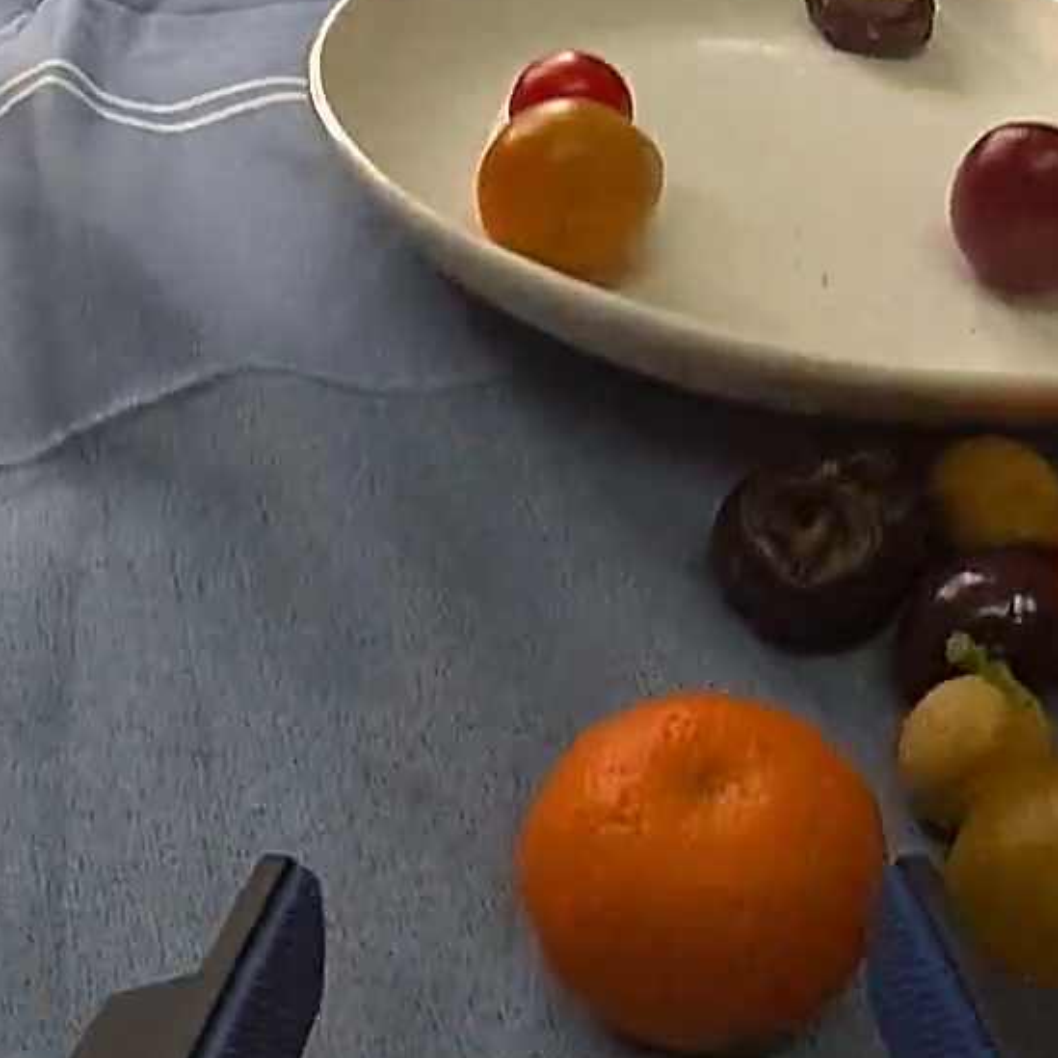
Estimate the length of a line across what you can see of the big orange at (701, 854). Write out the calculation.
Physical span ~ 4.4 cm
Endpoints: (658, 1050), (736, 698)
Apparent span = sqrt((736 - 658)**2 + (1050 - 698)**2) = 361 px
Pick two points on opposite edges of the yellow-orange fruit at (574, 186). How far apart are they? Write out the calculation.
Physical span ~ 3.8 cm
Endpoints: (483, 156), (653, 213)
Apparent span = sqrt((653 - 483)**2 + (213 - 156)**2) = 179 px
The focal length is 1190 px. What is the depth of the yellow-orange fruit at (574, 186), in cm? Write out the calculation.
Distance = focal length * physical span / apparent span = 1190 * 3.8 / 179 = 25.3 cm
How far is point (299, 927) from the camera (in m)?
0.109
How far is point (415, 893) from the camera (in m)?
0.163
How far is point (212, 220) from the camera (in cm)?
26.6
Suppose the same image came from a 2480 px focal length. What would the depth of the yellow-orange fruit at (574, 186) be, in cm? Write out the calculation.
Distance = focal length * physical span / apparent span = 2480 * 3.8 / 179 = 52.6 cm
